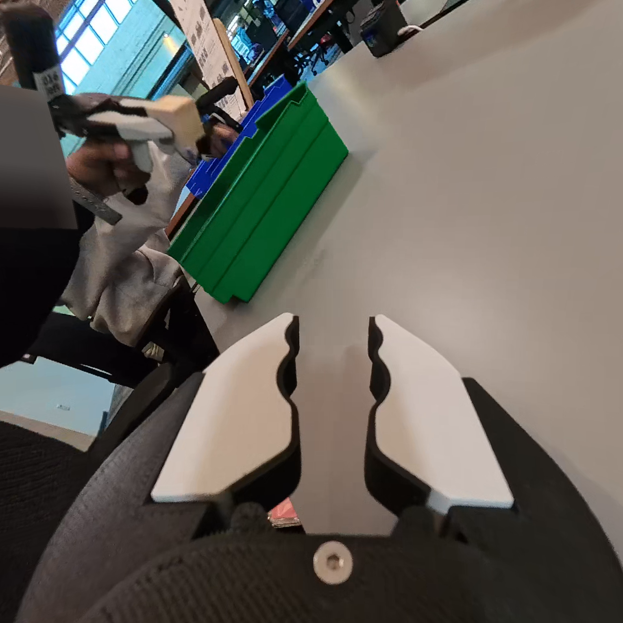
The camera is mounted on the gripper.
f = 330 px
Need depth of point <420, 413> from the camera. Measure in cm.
7.9
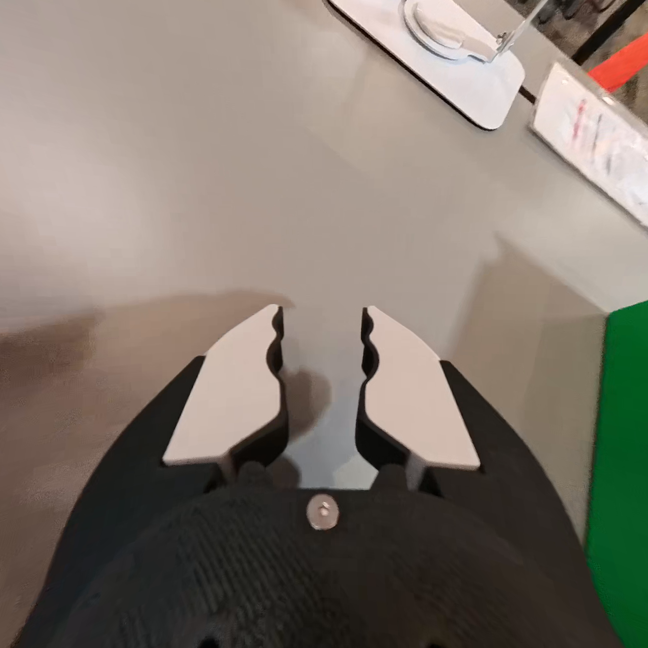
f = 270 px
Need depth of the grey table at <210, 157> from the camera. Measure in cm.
17.8
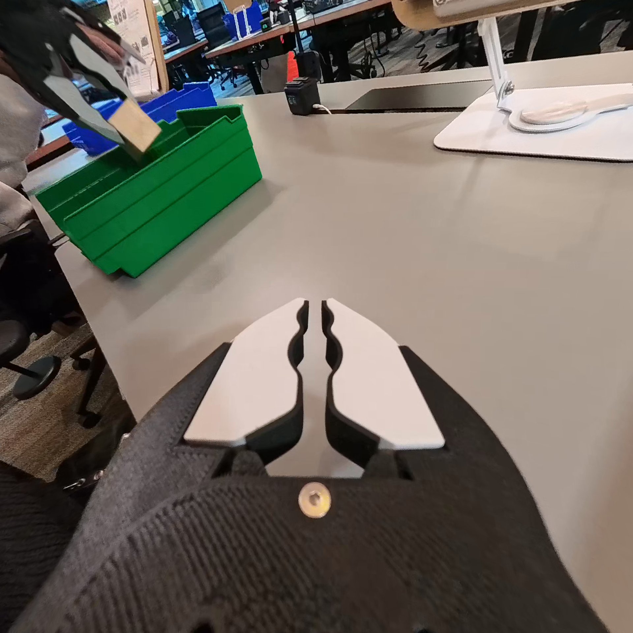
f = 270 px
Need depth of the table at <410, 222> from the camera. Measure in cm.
28.7
